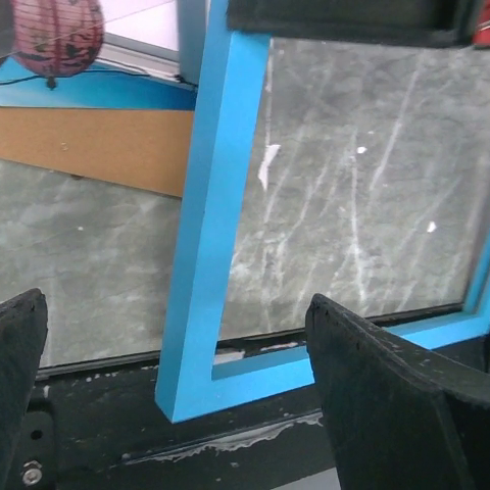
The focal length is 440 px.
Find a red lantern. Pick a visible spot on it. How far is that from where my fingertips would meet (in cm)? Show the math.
Where the fingertips would meet: at (175, 299), depth ≈ 14.9 cm
Red lantern: at (58, 25), depth ≈ 22.8 cm
Forward = object depth − fingertip depth = 22.8 − 14.9 = 7.9 cm
Right of the fingertips ≈ -6.4 cm
Down from the fingertips ≈ -13.4 cm
Distance = √(forward² + right² + down²) = √(7.9² + (-6.4)² + (-13.4)²) = 16.8 cm
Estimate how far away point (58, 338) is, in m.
0.258
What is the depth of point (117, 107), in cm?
24.7
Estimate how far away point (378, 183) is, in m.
0.343
